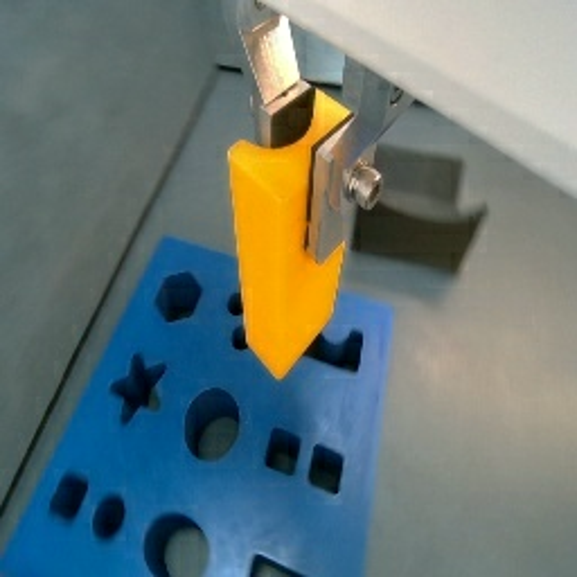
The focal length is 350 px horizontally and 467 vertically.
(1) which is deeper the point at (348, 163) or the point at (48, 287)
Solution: That would be the point at (48, 287).
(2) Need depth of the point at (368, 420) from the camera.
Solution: Close to 26.9 centimeters.
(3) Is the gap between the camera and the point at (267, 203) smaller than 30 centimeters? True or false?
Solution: true
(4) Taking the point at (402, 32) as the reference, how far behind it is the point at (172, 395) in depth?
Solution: My estimate is 21.3 centimeters.
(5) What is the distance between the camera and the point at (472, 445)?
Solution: The depth is 30.7 centimeters.
